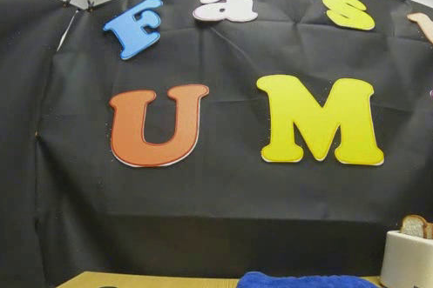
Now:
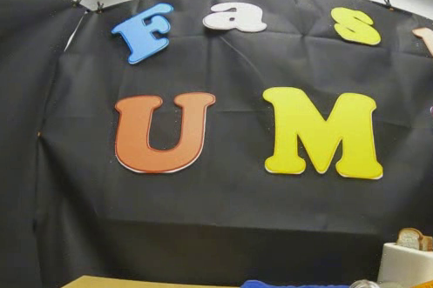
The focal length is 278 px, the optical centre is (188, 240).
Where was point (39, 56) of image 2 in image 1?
[32, 56]
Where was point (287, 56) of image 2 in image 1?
[279, 44]
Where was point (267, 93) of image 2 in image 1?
[260, 82]
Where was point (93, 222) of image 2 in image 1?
[93, 218]
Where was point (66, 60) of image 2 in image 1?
[60, 59]
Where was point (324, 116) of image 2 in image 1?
[320, 102]
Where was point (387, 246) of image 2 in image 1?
[390, 234]
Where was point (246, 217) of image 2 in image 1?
[244, 208]
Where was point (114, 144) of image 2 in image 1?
[110, 139]
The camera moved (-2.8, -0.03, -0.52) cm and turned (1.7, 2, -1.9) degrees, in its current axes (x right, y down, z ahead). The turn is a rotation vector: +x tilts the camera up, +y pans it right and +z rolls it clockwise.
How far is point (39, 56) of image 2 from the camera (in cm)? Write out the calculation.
Match in image 1: (32, 56)
Lens distortion: too large to triangulate
Depth ≈ 66.9 cm
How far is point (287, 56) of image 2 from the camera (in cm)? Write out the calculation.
Match in image 1: (279, 44)
Lens distortion: too large to triangulate
Depth ≈ 63.3 cm
